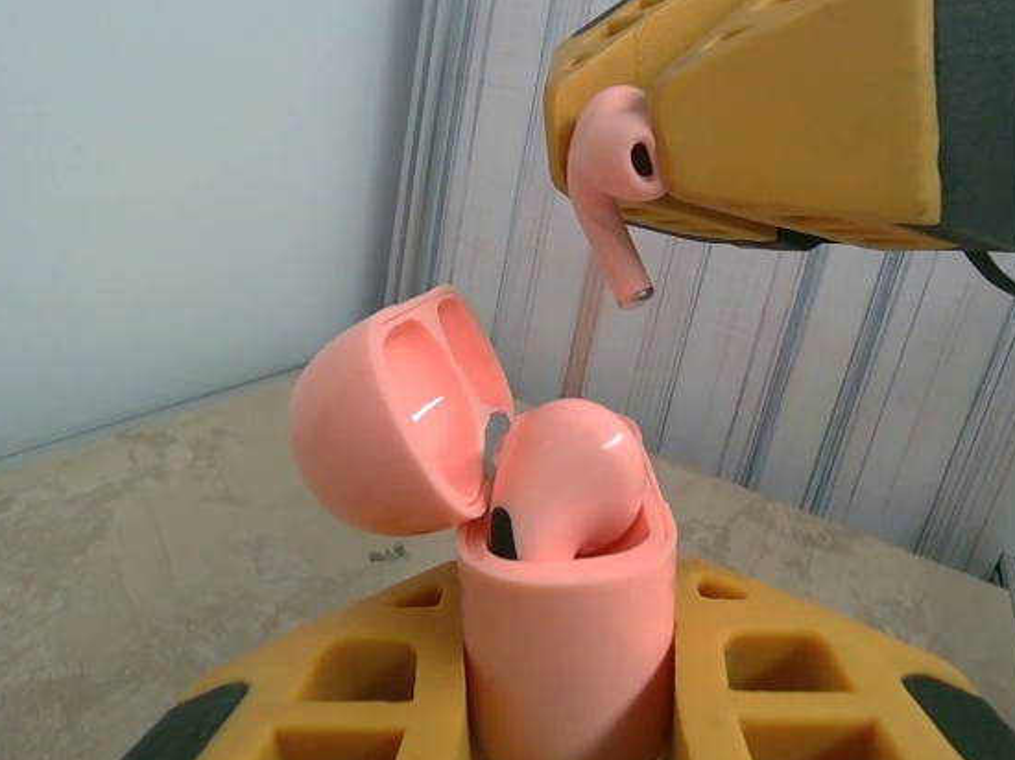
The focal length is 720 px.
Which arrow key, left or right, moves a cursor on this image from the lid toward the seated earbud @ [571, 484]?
right
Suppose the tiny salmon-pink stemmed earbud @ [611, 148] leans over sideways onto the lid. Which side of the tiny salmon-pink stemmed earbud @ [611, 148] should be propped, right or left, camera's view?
left
